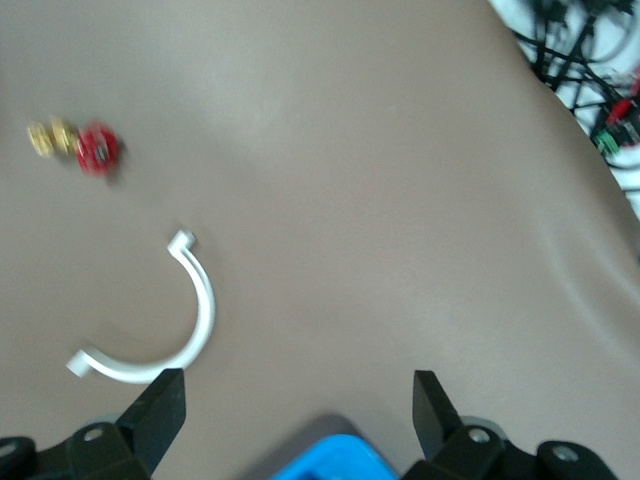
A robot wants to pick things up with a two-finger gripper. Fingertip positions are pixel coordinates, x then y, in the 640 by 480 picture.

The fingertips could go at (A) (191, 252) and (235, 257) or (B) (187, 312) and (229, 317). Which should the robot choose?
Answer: B

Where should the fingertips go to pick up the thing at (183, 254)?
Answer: [[194, 300], [223, 302]]

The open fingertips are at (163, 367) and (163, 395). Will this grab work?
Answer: No

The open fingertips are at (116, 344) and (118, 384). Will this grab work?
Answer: Yes

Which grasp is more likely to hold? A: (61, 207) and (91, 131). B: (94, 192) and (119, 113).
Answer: B

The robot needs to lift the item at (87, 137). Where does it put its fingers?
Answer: [[101, 120], [103, 183]]

